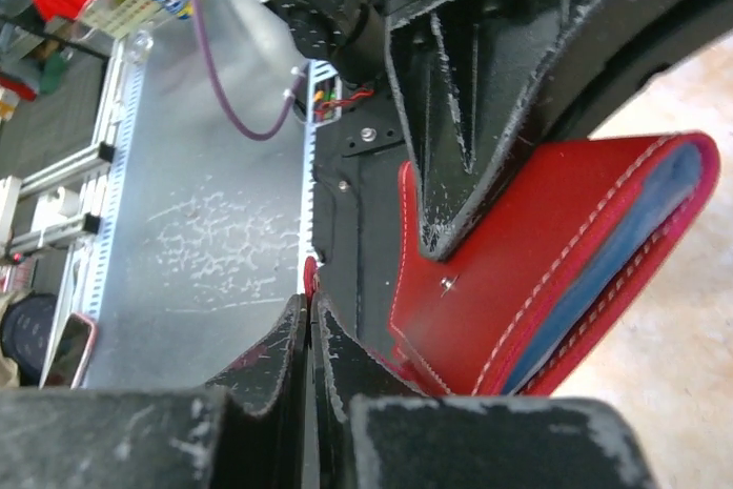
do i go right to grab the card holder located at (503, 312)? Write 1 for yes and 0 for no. 1
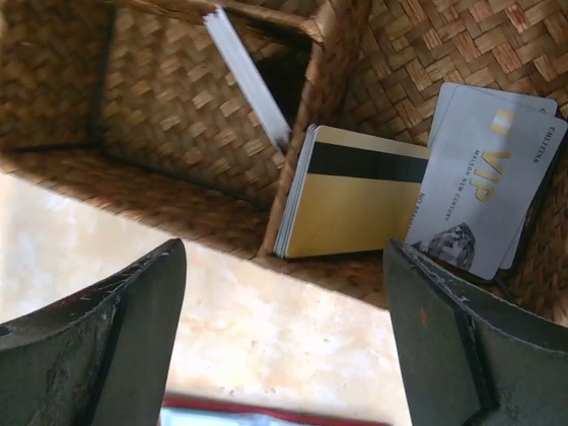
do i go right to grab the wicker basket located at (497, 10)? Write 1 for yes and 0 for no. 1
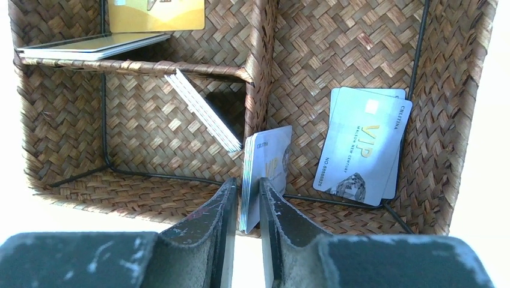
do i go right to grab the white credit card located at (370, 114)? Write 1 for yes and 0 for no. 1
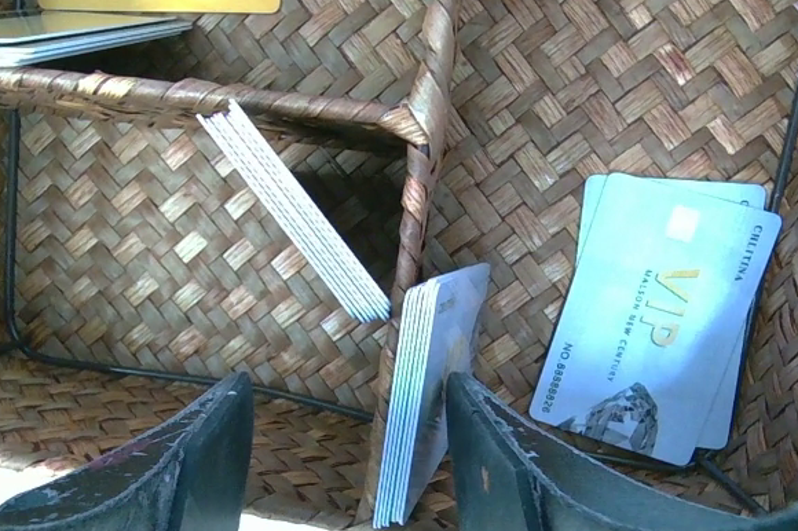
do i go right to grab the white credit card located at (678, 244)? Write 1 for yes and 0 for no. 1
